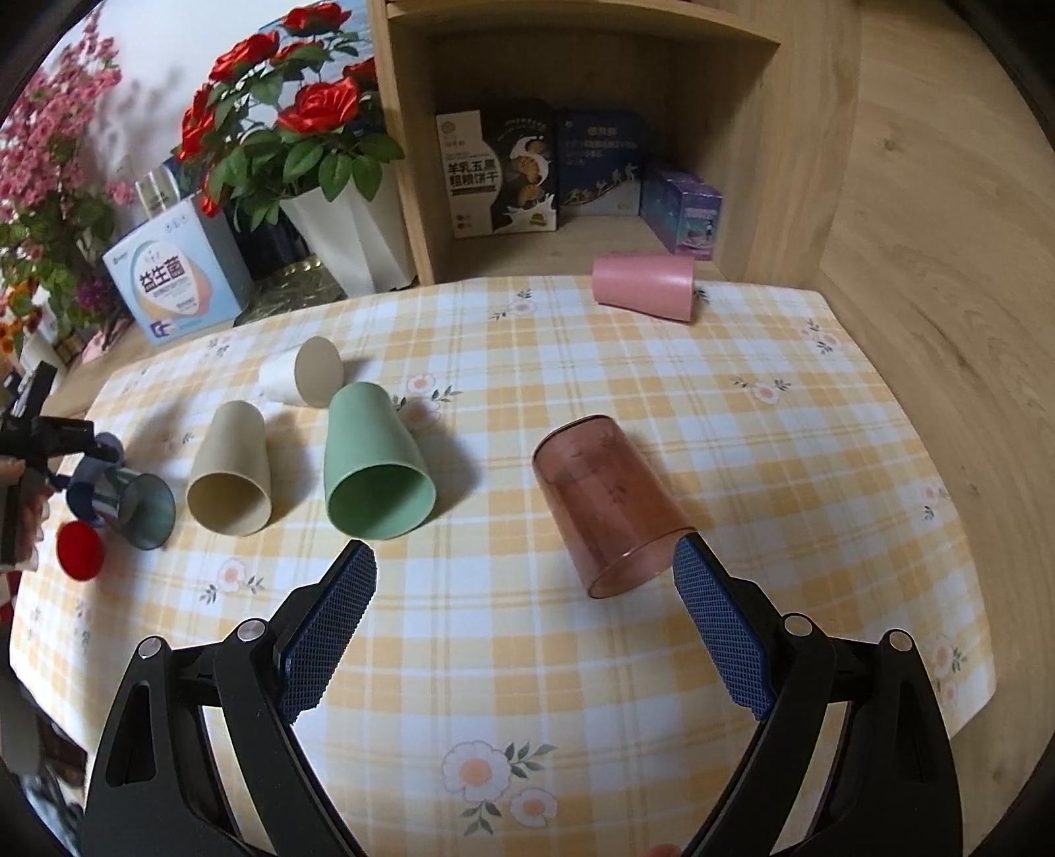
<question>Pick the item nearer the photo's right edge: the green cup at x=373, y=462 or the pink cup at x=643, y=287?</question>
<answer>the pink cup</answer>
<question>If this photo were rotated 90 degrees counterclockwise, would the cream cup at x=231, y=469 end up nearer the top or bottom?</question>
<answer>bottom</answer>
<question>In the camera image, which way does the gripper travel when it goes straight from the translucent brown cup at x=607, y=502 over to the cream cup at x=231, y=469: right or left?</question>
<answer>left</answer>
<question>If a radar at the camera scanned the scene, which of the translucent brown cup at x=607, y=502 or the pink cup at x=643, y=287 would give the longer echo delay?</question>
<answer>the pink cup</answer>
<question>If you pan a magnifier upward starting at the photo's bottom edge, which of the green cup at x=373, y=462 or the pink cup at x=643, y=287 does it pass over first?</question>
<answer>the green cup</answer>
